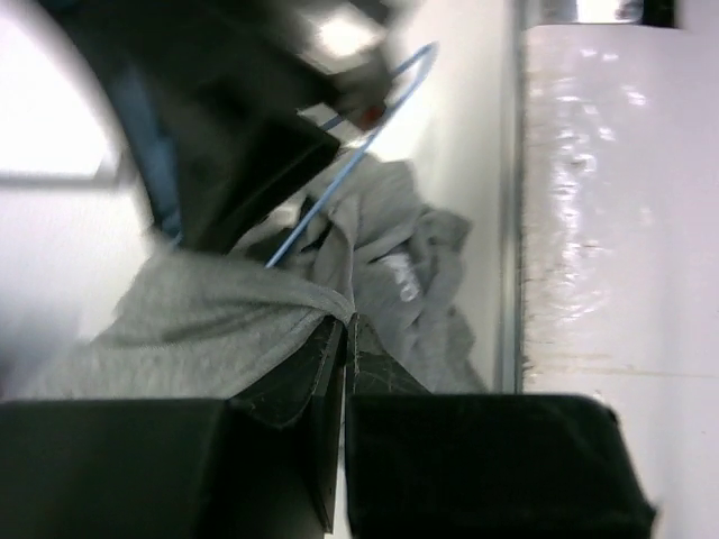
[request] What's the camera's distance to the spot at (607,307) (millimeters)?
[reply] 331 mm
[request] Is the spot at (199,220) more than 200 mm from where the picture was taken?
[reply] no
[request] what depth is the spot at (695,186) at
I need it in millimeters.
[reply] 340 mm
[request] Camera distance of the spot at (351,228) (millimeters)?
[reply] 300 mm
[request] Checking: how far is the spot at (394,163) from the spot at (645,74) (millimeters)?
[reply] 221 mm
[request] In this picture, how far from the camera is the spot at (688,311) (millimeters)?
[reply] 328 mm
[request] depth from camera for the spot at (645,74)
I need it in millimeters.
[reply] 353 mm
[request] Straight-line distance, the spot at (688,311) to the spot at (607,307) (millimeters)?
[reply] 61 mm
